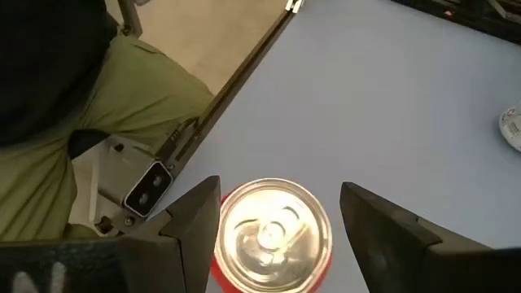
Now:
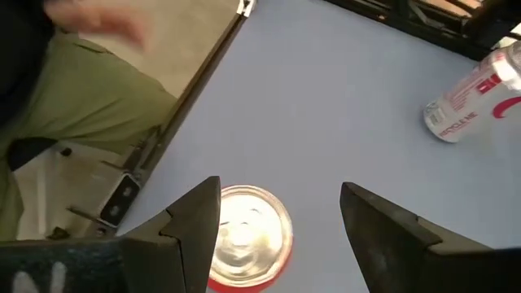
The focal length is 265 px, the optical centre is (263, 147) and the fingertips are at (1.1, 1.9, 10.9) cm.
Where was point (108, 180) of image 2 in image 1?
[140, 167]
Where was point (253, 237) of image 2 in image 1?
[285, 239]
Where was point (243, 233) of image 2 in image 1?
[272, 234]
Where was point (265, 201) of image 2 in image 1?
[299, 198]
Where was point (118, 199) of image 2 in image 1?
[148, 187]
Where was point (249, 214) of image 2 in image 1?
[281, 212]
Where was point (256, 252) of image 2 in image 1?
[287, 258]
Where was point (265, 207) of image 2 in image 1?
[300, 205]
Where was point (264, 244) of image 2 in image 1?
[298, 249]
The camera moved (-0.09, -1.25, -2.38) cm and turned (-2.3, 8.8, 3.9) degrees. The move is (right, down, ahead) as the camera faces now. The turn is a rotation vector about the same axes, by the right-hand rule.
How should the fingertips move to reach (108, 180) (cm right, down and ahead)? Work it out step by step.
Same point in image 1: (140, 167)
Lens distortion: small
Without the rotation = (140, 167) rotated by (2.3, -8.8, -3.9) degrees = (88, 168)
Disparity in x = 88 - 108 = -20 px
Pixels from centre = 88 - 263 = -175 px
Depth = (focal length * move right - pixels from centre * move ahead) / disparity = (265 * (-0.09) - (-175) * (-2.38)) / (-20) = (-23.85 - 416.5) / (-20) = -440.35 / (-20) = 22.0 cm
Right of the camera = (x - centre x) * depth / focal length = (108 - 263) * 22.0 / 265 = -12.9 cm
Down from the camera = (y - centre y) * depth / focal length = (180 - 147) * 22.0 / 265 = 2.7 cm
Offset = (right, down, depth) - fingertips = (-12.9, 2.7, 22.0) - (1.1, 1.9, 10.9) = (-14.0, 0.8, 11.1) cm
Would closing now pinch that exact spot? no
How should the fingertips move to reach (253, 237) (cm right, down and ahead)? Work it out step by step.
Same point in image 1: (285, 239)
Lens distortion: small
Without the rotation = (285, 239) rotated by (2.3, -8.8, -3.9) degrees = (250, 227)
Disparity in y = 227 - 237 = -10 px
Pixels from centre = 227 - 147 = 80 px
Depth = (focal length * move down - pixels from centre * move ahead) / disparity = (265 * (-1.25) - 80 * (-2.38)) / (-10) = (-331.25 - (-190.4)) / (-10) = -140.85 / (-10) = 14.1 cm
Right of the camera = (x - centre x) * depth / focal length = (253 - 263) * 14.1 / 265 = -0.5 cm
Down from the camera = (y - centre y) * depth / focal length = (237 - 147) * 14.1 / 265 = 4.8 cm
Offset = (right, down, depth) - fingertips = (-0.5, 4.8, 14.1) - (1.1, 1.9, 10.9) = (-1.6, 2.9, 3.2) cm
Would closing now pinch that exact spot? no
